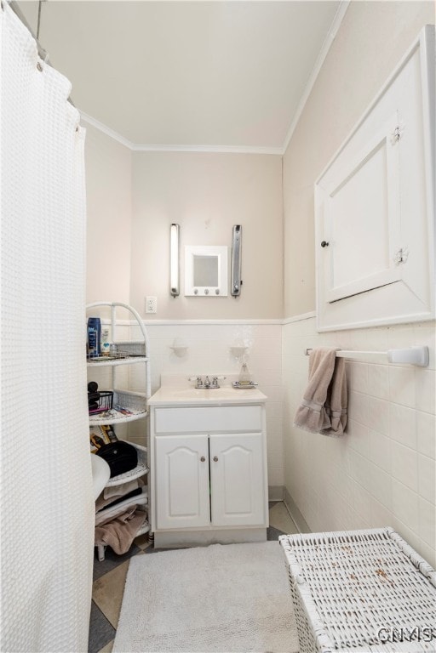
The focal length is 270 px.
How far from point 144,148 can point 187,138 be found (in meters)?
0.32

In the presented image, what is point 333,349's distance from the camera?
1022 mm

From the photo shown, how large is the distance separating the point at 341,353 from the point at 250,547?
3.74 ft

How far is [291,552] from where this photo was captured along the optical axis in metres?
0.72

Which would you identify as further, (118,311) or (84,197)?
(118,311)

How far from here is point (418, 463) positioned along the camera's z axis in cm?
68

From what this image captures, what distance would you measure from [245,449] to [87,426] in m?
0.80

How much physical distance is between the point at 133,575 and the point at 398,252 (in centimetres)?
163

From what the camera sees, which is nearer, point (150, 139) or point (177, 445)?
point (177, 445)

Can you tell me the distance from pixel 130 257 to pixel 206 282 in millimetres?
554

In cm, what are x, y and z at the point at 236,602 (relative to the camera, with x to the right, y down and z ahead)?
(7, 109, 106)

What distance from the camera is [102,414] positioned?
4.59ft

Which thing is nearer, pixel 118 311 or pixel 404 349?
pixel 404 349

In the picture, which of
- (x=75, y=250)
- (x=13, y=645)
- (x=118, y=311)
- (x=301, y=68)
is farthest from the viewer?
(x=118, y=311)

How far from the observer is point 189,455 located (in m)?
1.36

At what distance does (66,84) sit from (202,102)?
3.28 ft

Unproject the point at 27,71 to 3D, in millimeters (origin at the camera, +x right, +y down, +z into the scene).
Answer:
(-486, -651, 688)

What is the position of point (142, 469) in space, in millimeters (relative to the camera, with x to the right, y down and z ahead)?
(-388, 738, 1388)

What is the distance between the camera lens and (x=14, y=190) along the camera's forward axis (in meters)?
0.64

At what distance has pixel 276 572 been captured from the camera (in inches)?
47.3

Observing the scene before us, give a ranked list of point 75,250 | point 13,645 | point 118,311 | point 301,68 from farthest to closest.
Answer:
point 118,311
point 301,68
point 75,250
point 13,645

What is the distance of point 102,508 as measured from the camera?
1.32 m

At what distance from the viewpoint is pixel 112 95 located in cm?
151
